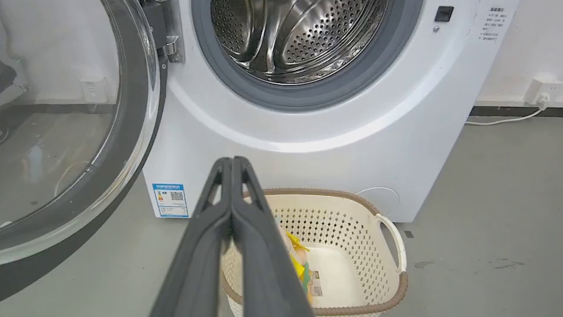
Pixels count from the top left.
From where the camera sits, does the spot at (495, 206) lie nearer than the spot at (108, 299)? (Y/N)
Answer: N
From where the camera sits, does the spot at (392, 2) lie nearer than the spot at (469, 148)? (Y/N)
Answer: Y
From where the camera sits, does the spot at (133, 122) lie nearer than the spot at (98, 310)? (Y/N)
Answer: Y
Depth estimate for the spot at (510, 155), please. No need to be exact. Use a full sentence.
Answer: The depth at the spot at (510, 155) is 1.02 m.
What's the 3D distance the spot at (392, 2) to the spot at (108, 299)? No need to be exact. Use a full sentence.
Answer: The distance of the spot at (392, 2) from the spot at (108, 299) is about 0.74 m.
